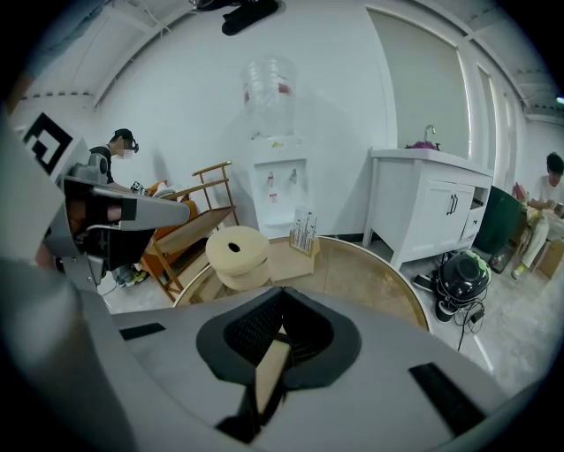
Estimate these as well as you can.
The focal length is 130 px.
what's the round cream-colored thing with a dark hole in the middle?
It looks like a spool or roll with a dark center hole.

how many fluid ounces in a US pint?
There are 16 US fluid ounces in a US pint.

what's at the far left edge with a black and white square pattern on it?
It's a fiducial marker tag, a printed black and white square code.

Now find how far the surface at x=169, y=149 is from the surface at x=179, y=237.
40.3 inches

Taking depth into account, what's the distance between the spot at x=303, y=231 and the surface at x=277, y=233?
11.7 inches

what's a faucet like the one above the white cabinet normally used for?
It's used to turn on and direct running water, usually into a sink.

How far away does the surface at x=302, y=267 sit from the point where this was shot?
16.7 inches

